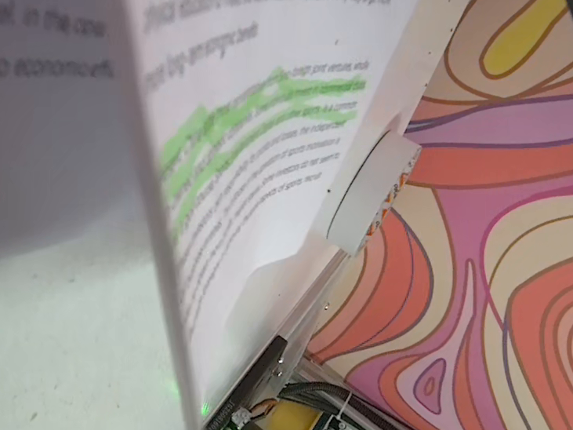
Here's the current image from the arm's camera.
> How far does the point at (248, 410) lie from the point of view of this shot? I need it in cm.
43
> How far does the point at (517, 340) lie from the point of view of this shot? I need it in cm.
60
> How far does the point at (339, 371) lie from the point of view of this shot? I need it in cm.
76
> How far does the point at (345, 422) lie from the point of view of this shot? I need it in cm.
75
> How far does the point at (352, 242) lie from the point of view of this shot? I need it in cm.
40
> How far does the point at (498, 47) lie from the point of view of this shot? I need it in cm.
49
